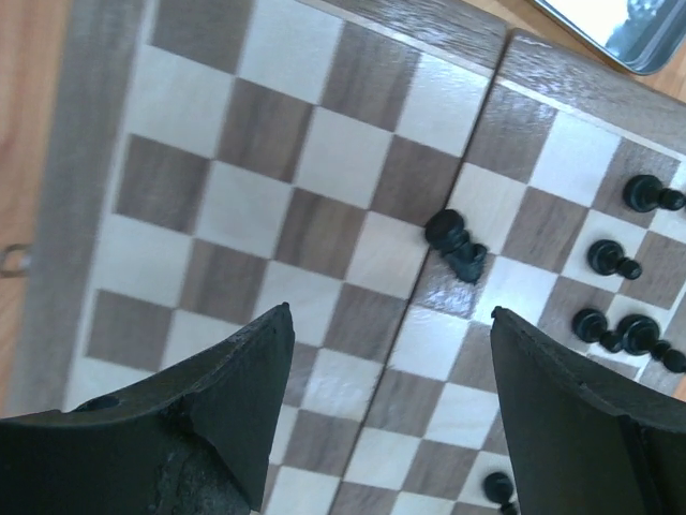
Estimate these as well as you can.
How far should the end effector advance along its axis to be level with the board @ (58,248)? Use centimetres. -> 3 centimetres
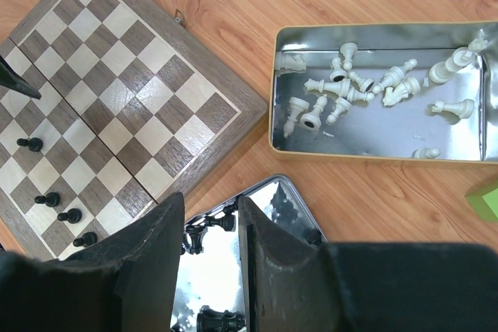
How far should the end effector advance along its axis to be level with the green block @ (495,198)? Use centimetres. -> 5 centimetres
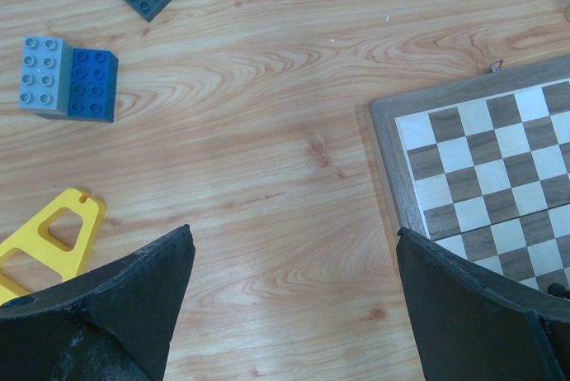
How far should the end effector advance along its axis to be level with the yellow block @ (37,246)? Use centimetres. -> 8 centimetres
